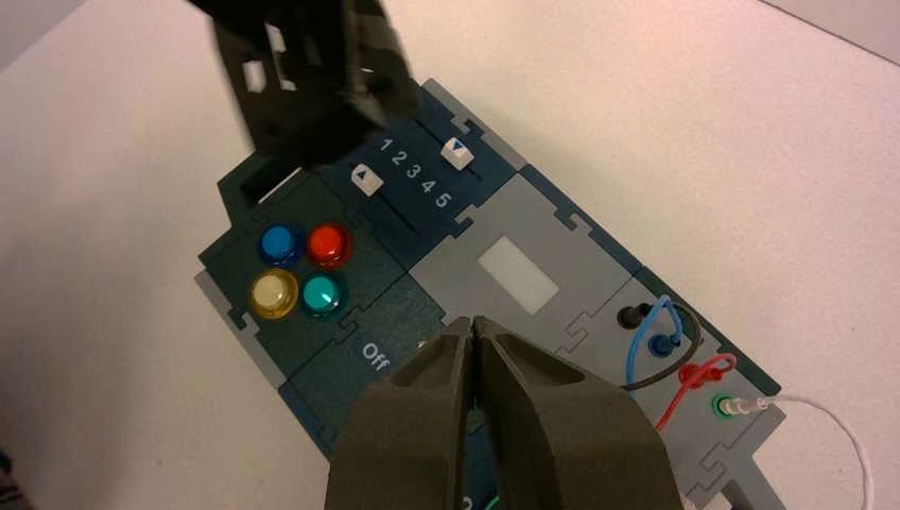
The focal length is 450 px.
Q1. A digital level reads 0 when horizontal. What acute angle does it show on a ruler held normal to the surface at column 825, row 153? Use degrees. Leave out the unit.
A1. 90

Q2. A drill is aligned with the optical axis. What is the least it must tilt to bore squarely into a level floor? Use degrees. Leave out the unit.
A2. 17

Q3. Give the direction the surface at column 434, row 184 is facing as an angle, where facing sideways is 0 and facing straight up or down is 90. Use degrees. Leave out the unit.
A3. 89

